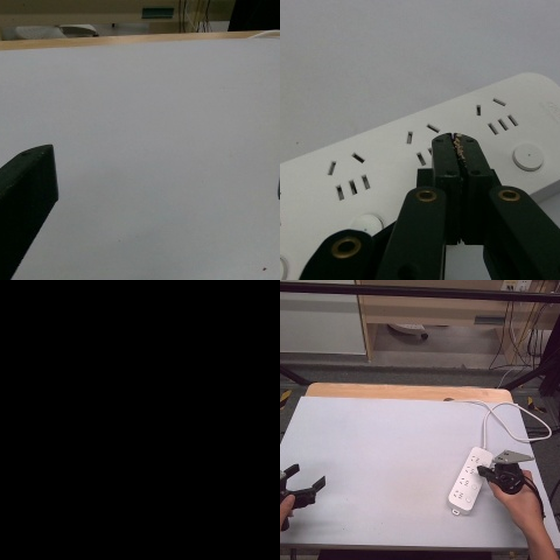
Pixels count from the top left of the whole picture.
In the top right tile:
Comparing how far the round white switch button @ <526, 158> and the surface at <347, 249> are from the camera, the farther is the round white switch button @ <526, 158>.
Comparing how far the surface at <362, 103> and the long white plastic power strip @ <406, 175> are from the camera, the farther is the surface at <362, 103>.
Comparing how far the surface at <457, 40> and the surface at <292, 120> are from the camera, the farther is the surface at <457, 40>.
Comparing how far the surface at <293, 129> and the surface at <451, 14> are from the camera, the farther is the surface at <451, 14>.
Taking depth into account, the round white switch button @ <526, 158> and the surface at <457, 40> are 13.4 centimetres apart.
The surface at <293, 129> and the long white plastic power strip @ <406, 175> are 9.9 centimetres apart.
